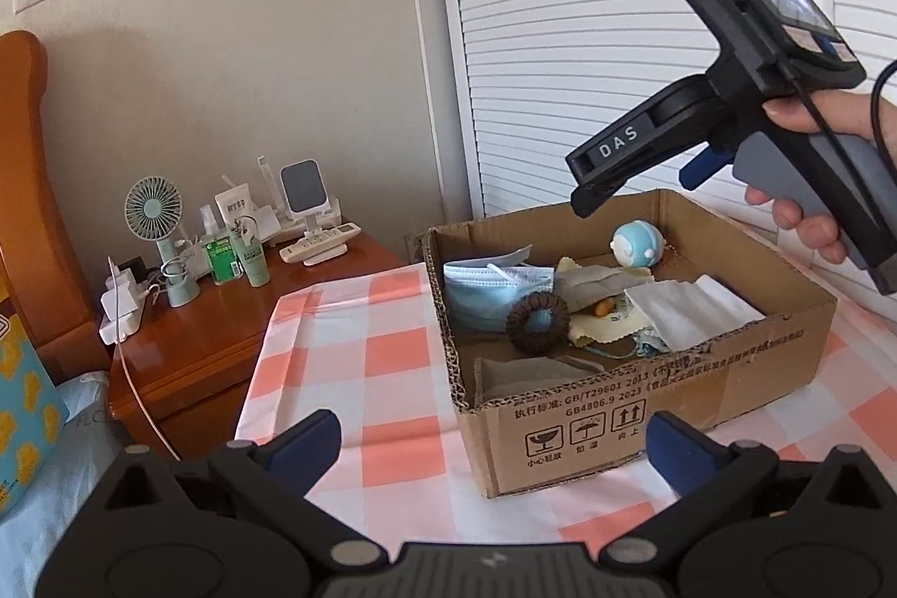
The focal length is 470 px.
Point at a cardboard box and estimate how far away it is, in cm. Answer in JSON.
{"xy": [593, 447], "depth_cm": 25.2}
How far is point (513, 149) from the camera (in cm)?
92.5
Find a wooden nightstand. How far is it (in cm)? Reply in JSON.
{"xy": [203, 334], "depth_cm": 56.3}
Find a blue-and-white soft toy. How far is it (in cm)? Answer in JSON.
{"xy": [634, 245], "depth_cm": 41.4}
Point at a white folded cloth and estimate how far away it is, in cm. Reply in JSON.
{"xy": [693, 308], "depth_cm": 33.6}
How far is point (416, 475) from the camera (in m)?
0.281
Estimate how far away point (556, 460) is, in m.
0.250
